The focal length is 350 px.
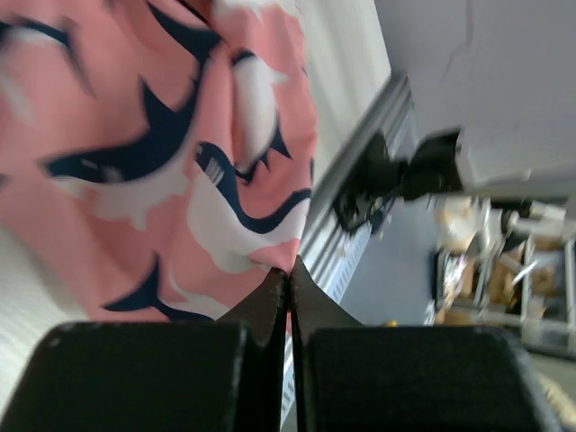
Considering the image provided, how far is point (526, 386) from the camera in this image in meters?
0.033

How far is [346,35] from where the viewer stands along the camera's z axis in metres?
0.527

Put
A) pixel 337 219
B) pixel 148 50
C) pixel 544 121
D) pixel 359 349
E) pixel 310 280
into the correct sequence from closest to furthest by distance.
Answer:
pixel 359 349 < pixel 310 280 < pixel 148 50 < pixel 337 219 < pixel 544 121

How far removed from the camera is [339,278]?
0.506 m

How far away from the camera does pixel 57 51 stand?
197 mm

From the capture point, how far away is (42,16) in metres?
0.192

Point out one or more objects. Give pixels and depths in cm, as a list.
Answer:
- fabric (288, 264): 13.2 cm

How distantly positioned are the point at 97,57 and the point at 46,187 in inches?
3.33

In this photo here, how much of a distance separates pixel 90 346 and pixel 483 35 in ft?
2.475

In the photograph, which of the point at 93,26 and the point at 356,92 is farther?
the point at 356,92

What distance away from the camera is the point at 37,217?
19.4 centimetres

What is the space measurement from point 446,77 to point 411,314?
1.637ft

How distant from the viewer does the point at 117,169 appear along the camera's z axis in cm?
21.8

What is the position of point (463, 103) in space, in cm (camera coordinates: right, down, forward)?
(33.8, -22.2, 71.0)

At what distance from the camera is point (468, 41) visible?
2.088 feet

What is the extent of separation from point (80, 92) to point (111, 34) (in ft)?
0.142

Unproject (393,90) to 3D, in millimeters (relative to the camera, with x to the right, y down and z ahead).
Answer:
(191, -240, 687)

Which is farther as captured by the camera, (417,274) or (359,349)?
(417,274)
